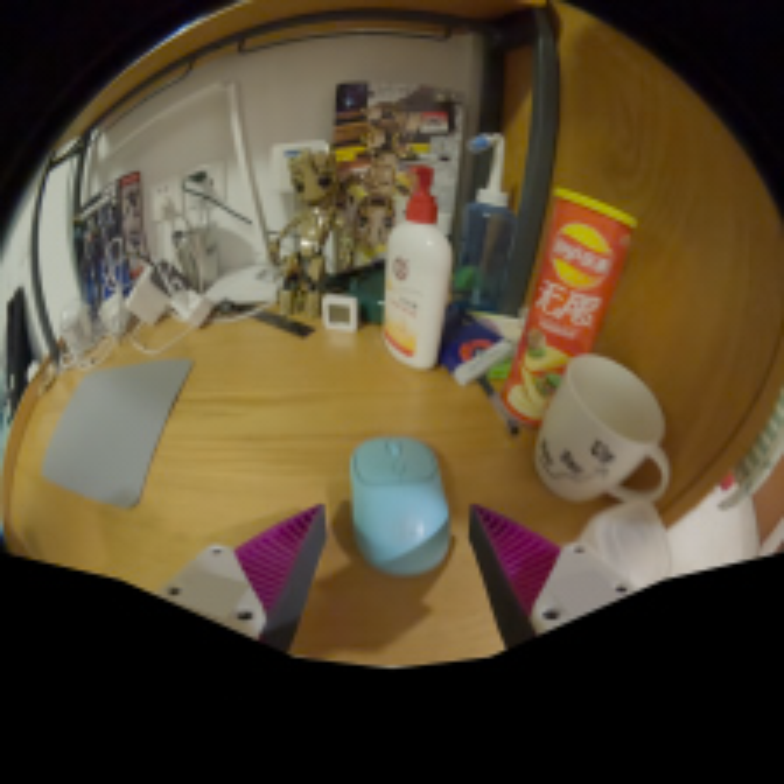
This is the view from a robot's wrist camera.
**Question:** open gripper how much for the small light-blue mouse at <400, 512>?
Options: 58 mm | 38 mm
**Answer:** 58 mm

**Question:** Please report the distance between the lens and the small light-blue mouse at <400, 512>.
Options: 372 mm | 174 mm | 82 mm
**Answer:** 174 mm

